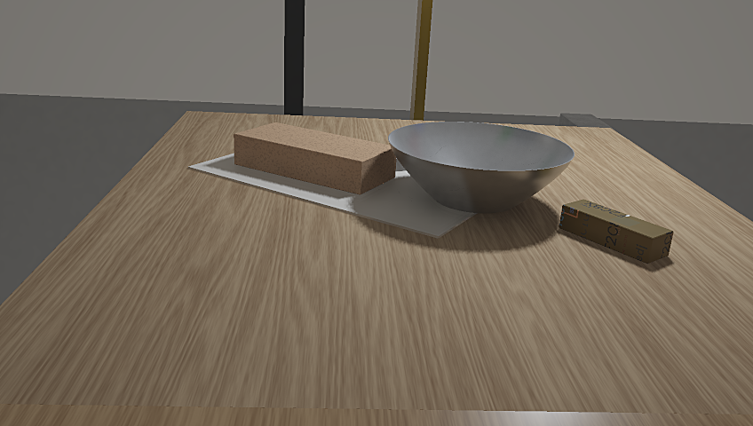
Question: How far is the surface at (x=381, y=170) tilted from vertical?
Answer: roughly 0 degrees

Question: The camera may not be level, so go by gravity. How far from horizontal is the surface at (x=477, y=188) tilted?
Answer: roughly 51 degrees

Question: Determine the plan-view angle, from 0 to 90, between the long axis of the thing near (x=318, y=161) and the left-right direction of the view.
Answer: roughly 30 degrees

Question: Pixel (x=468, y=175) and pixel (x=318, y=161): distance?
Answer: roughly 236 mm

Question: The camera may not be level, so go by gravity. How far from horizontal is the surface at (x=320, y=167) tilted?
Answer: roughly 90 degrees

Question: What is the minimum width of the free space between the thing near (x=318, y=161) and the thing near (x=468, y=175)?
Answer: roughly 22 mm

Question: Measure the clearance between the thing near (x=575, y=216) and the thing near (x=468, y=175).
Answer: roughly 33 mm

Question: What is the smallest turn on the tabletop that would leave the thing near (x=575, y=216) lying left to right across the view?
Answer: roughly 52 degrees

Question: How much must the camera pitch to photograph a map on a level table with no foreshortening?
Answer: roughly 69 degrees

